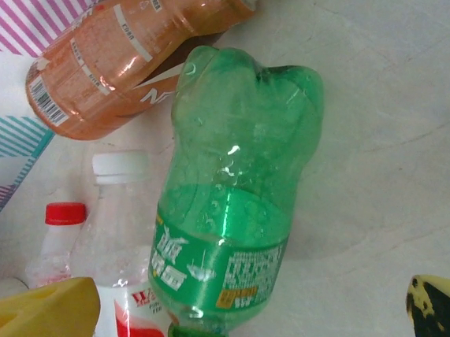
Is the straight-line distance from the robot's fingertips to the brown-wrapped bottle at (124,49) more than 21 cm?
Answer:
no
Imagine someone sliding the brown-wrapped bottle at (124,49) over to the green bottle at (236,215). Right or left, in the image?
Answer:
right
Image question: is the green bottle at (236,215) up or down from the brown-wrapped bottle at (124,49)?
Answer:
down
